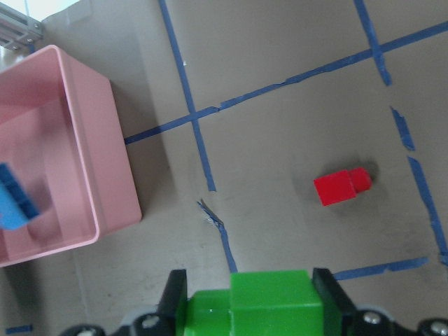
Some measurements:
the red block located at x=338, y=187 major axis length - 56 millimeters
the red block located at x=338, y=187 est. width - 30 millimeters
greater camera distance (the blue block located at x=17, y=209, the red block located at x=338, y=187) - The blue block
